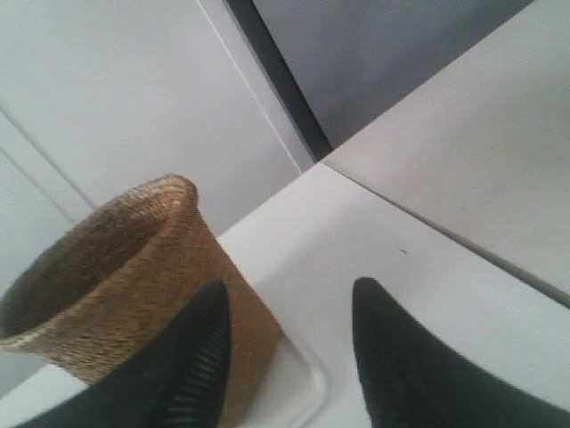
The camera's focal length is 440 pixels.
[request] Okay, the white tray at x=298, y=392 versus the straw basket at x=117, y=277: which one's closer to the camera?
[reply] The straw basket, I think.
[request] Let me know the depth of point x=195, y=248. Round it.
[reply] It's about 47 cm away.
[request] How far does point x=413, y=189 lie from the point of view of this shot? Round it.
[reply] 71 cm from the camera.
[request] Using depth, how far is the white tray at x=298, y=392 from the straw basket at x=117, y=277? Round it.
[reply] It's about 27 cm.
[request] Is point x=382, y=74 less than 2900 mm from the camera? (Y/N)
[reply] Y
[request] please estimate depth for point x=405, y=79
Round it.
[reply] It's 129 cm away.
